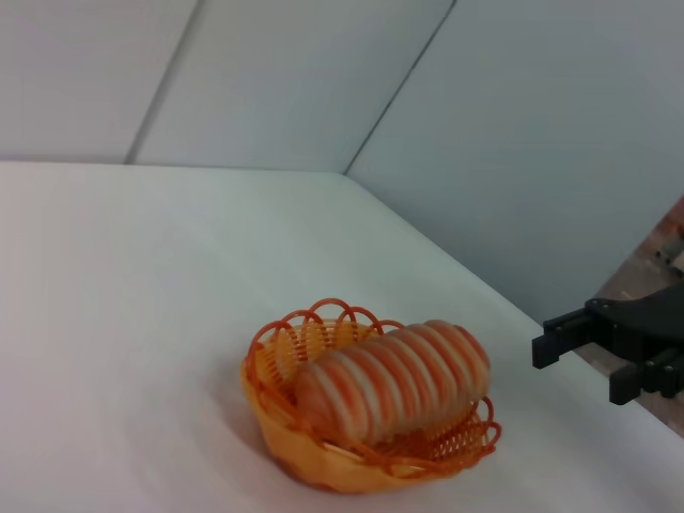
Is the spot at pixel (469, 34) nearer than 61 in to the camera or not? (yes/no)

Yes

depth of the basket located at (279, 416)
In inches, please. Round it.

13 in

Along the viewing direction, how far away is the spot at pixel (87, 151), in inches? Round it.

21 in

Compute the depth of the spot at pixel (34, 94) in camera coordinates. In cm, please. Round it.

46 cm

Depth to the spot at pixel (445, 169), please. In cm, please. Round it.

88 cm

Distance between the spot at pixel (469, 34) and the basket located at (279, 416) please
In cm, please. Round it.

66 cm

